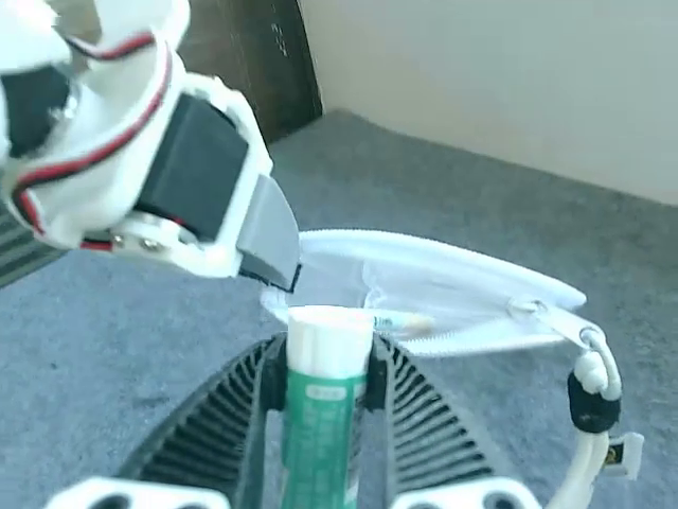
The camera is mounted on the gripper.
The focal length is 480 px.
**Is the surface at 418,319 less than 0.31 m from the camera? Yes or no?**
Yes

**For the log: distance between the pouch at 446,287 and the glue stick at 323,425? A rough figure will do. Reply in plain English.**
~0.08 m

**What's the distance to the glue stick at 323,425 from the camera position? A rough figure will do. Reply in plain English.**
It's 0.11 m away.

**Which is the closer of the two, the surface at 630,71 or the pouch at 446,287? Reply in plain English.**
The pouch at 446,287, it seems.

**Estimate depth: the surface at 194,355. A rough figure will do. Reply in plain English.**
0.40 m or so.

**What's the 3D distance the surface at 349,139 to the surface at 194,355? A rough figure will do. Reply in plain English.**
It's about 0.39 m.

